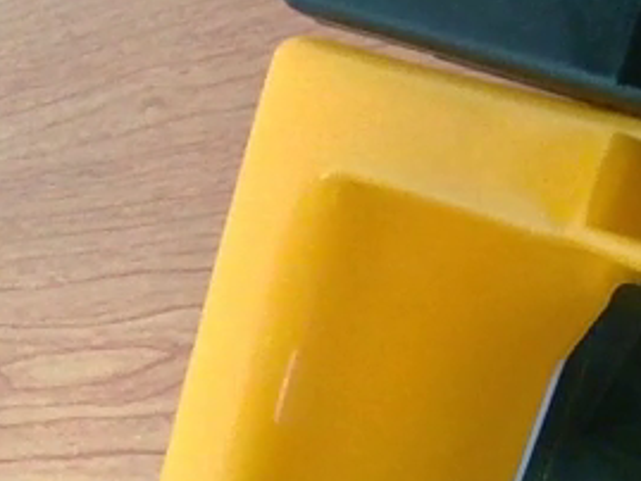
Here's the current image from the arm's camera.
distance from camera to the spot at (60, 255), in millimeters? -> The spot at (60, 255) sits about 215 mm away.
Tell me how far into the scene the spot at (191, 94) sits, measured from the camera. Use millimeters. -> Somewhere near 192 mm.
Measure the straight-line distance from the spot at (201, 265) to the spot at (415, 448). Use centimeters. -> Straight line: 9.6 cm.
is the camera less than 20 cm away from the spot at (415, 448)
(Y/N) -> Y
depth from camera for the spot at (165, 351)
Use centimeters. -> Close to 19.5 cm.
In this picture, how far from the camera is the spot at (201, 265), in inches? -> Roughly 7.5 in from the viewpoint.
